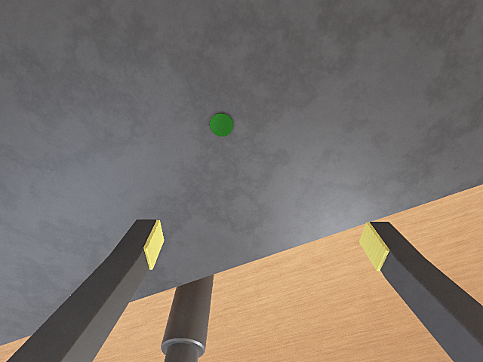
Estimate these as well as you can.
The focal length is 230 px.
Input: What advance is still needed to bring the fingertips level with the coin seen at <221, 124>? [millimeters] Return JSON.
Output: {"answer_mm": 176}
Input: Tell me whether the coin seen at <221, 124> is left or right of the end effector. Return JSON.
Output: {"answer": "left"}
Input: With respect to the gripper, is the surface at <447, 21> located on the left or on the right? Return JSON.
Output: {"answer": "right"}
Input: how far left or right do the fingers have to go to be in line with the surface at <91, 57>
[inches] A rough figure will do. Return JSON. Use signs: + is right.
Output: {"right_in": -6}
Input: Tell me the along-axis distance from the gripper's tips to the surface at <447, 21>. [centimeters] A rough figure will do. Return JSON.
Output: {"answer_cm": 18}
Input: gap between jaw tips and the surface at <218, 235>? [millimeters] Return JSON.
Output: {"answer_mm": 252}
